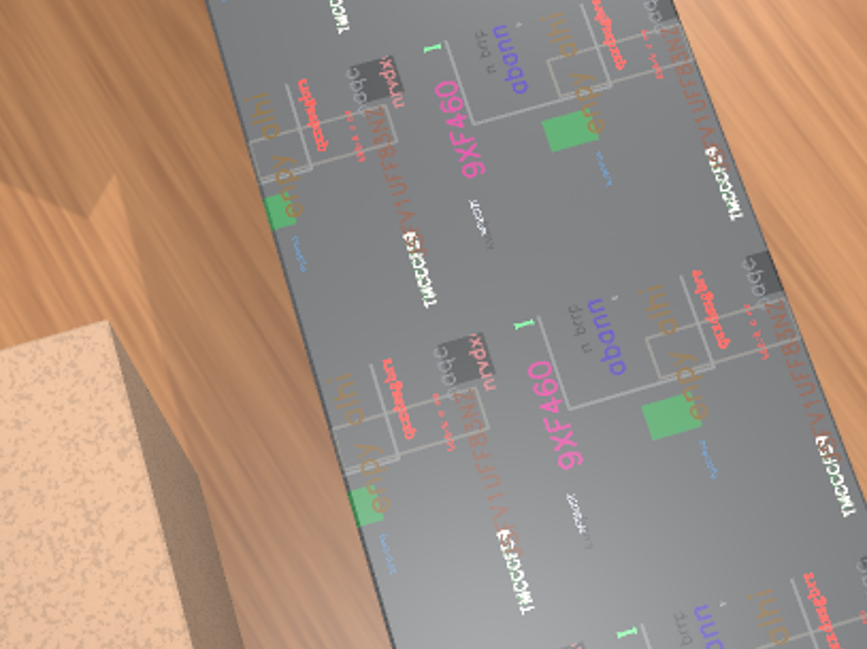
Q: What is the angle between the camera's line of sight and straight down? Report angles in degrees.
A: Around 20°
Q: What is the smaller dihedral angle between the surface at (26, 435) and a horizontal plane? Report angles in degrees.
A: Around 0°
